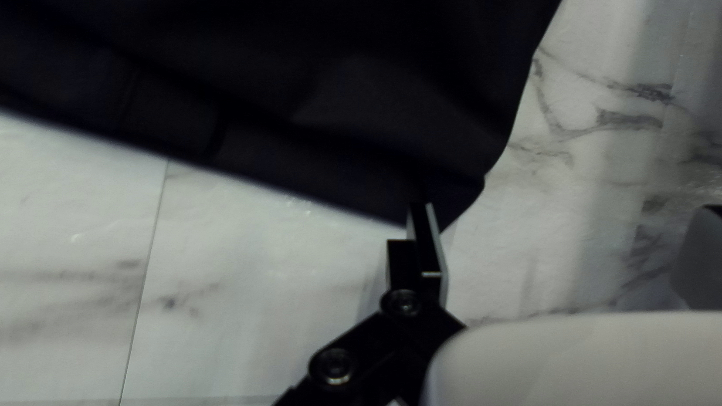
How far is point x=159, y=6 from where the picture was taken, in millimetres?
147
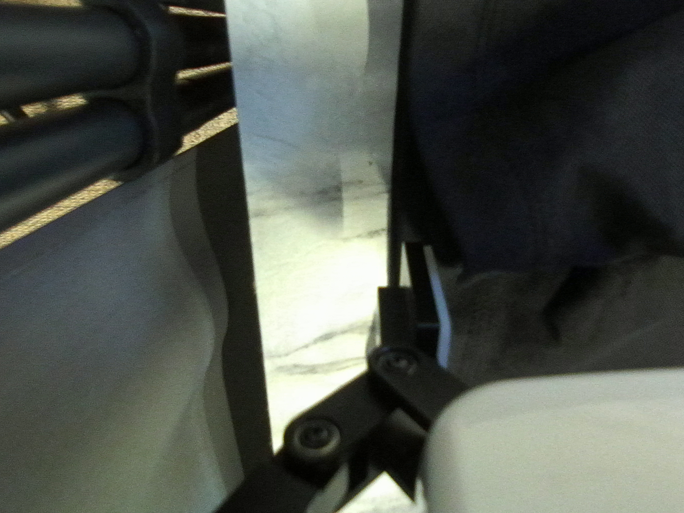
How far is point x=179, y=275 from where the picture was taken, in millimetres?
188
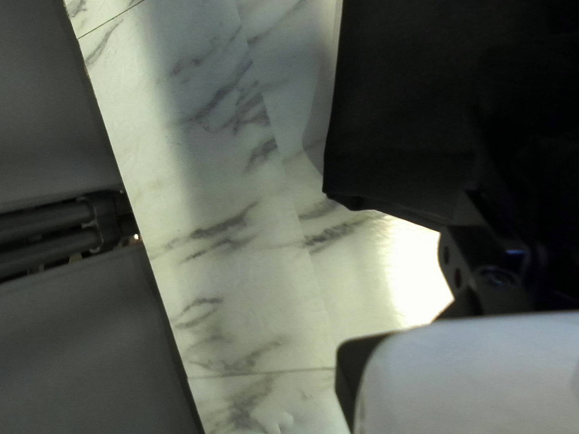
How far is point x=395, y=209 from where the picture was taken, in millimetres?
280
